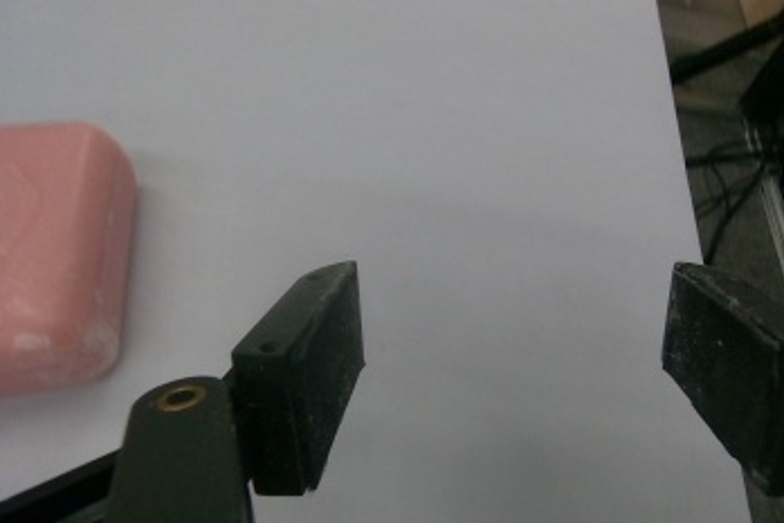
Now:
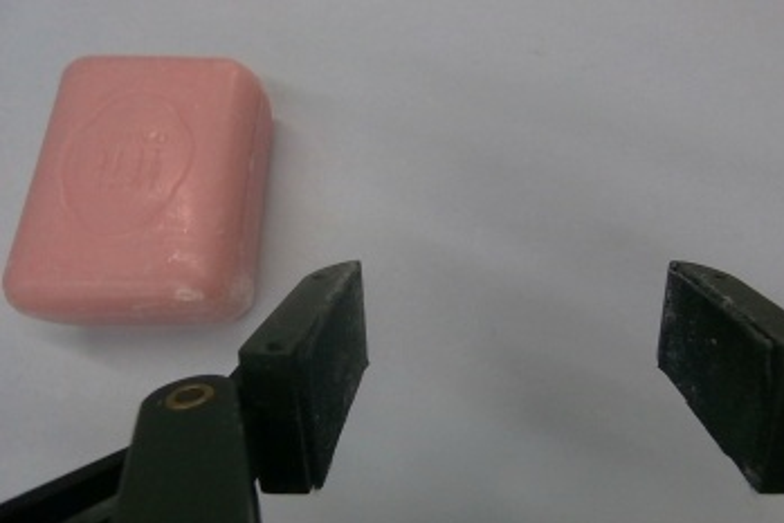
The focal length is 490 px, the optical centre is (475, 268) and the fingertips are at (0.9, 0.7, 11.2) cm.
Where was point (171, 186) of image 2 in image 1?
[11, 237]
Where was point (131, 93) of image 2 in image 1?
out of view
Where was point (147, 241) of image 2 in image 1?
out of view
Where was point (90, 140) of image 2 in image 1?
out of view
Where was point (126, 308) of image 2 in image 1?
out of view
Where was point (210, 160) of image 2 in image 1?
[59, 210]
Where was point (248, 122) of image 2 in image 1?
[105, 177]
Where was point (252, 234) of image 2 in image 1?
[114, 285]
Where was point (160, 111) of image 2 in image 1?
[1, 170]
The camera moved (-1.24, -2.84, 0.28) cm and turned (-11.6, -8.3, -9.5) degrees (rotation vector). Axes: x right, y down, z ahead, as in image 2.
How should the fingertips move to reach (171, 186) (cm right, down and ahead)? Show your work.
In image 1: (11, 237)
Lens distortion: small
Without the rotation = (11, 237) rotated by (11.6, 8.3, 9.5) degrees = (131, 78)
Disparity in y = 78 - 186 = -108 px
Pixels from centre = 78 - 268 = -190 px
Depth = (focal length * move down - pixels from centre * move ahead) / disparity = (490 * (-2.84) - (-190) * 0.28) / (-108) = (-1391.6 - (-53.2)) / (-108) = -1338.4 / (-108) = 12.4 cm
Right of the camera = (x - centre x) * depth / focal length = (171 - 475) * 12.4 / 490 = -7.7 cm
Down from the camera = (y - centre y) * depth / focal length = (186 - 268) * 12.4 / 490 = -2.1 cm
Offset = (right, down, depth) - fingertips = (-7.7, -2.1, 12.4) - (0.9, 0.7, 11.2) = (-8.6, -2.8, 1.2) cm
Is that point where the fingertips would close? no
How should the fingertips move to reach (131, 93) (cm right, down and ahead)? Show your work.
In image 1: out of view, so can't triangulate
Depth by eye: about 13.4 cm
Right of the camera = (x - centre x) * depth / focal length = (131 - 475) * 13.4 / 490 = -9.4 cm
Down from the camera = (y - centre y) * depth / focal length = (93 - 268) * 13.4 / 490 = -4.8 cm
Offset = (right, down, depth) - fingertips = (-9.4, -4.8, 13.4) - (0.9, 0.7, 11.2) = (-10.3, -5.5, 2.2) cm
Is that point where the fingertips would close? no
